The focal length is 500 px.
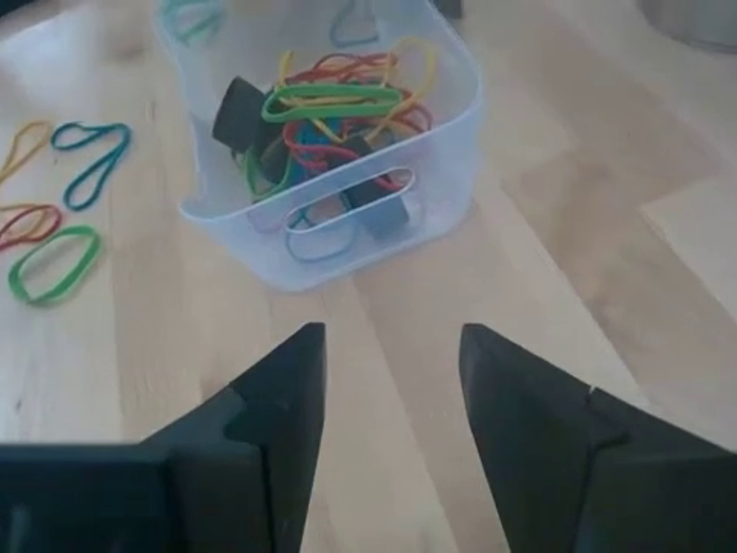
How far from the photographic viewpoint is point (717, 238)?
23.0cm

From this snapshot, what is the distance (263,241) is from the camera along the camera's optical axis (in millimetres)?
229

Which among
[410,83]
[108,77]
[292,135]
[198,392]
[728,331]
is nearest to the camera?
[728,331]

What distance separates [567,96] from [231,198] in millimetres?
211

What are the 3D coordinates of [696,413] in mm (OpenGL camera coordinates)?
(125, -53, -196)

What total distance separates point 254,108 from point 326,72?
65mm

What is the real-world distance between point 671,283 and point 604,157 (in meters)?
0.078

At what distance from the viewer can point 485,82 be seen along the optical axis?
0.315 m

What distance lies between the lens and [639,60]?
0.295 metres

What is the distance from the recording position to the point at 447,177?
22.8 cm

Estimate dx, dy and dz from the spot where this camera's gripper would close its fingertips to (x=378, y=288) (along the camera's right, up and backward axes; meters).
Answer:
(0.000, 0.013, -0.147)

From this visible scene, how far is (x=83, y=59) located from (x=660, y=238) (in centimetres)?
49.5

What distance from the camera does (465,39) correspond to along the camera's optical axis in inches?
13.41

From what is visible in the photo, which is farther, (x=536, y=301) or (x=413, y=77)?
(x=413, y=77)

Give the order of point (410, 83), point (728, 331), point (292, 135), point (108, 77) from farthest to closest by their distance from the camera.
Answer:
point (108, 77) → point (410, 83) → point (292, 135) → point (728, 331)

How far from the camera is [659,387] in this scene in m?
0.204

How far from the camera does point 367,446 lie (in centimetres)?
21.7

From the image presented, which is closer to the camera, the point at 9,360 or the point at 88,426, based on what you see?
the point at 88,426

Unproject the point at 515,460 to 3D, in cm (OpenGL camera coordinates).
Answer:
(2.4, -3.0, -8.4)

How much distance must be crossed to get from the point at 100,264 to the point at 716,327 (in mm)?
332

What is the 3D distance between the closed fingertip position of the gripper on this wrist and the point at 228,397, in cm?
4.5

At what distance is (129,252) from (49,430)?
11.3cm

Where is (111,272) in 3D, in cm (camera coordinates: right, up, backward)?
(-16.2, 0.2, -30.4)

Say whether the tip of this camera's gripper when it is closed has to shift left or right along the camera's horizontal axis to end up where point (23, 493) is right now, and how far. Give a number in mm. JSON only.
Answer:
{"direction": "left", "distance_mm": 28}

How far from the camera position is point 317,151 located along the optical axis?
0.270 meters

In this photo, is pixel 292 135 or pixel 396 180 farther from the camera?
pixel 292 135

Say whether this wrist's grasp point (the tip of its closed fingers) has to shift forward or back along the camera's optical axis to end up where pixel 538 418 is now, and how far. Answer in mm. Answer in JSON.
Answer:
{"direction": "back", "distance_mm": 34}
